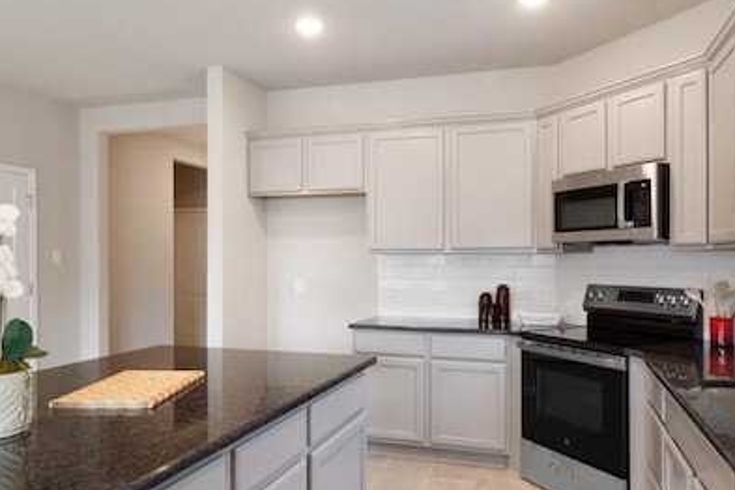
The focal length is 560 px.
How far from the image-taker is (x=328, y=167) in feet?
13.7

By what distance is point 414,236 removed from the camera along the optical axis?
13.0 feet

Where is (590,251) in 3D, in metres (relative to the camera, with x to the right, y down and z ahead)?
(1.46, 0.05, 3.64)

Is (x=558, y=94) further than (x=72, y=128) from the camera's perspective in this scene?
No

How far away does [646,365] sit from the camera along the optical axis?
2482mm

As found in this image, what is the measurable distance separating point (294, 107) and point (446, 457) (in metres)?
2.92

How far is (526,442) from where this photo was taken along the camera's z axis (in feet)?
10.8

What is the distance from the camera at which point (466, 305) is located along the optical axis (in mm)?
4069

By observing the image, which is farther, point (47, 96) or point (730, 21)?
point (47, 96)

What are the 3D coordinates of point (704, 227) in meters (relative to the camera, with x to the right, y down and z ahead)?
(1.59, -0.08, 2.61)

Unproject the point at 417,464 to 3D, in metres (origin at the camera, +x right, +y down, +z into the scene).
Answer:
(0.34, 1.47, 3.61)

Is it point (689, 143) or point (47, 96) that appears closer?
point (689, 143)

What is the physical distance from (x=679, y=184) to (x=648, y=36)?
1092 millimetres

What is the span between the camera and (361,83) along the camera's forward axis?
4.45 m

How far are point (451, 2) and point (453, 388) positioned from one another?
7.43 feet

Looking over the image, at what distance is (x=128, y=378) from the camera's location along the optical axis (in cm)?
193

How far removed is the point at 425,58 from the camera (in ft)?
12.9

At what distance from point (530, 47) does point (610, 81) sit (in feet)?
1.81

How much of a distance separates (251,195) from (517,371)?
2.37 metres

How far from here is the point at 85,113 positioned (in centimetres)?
530

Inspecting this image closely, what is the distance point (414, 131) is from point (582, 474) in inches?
96.1

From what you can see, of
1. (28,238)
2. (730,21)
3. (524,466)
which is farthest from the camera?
(28,238)

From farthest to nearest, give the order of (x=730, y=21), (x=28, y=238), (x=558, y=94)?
1. (x=28, y=238)
2. (x=558, y=94)
3. (x=730, y=21)
